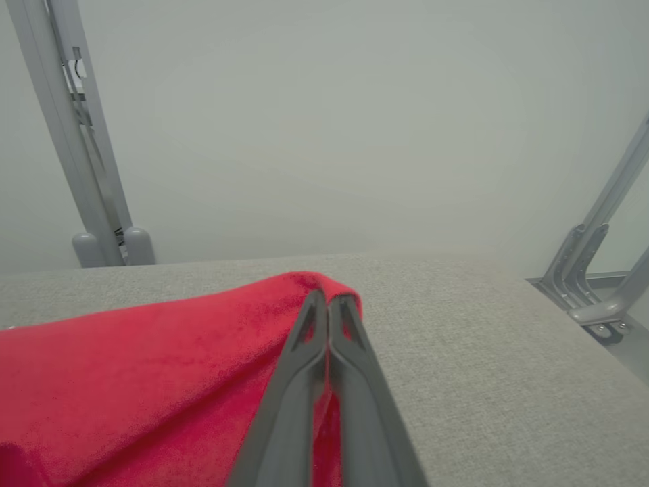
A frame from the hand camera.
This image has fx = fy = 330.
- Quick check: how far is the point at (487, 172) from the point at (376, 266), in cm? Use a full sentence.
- The segment joining the point at (487, 172) and the point at (376, 266) has a length of 43.9 cm.
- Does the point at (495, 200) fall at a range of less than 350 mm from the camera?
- no
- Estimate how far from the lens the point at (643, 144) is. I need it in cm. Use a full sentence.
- The depth of the point at (643, 144) is 66.6 cm.
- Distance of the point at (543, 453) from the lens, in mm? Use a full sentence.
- Seen from the camera, the point at (543, 453) lies at a depth of 166 mm.
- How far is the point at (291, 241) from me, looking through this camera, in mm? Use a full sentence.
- The point at (291, 241) has a depth from the camera of 637 mm.
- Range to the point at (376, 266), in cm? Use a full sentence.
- The point at (376, 266) is at a depth of 31.8 cm.
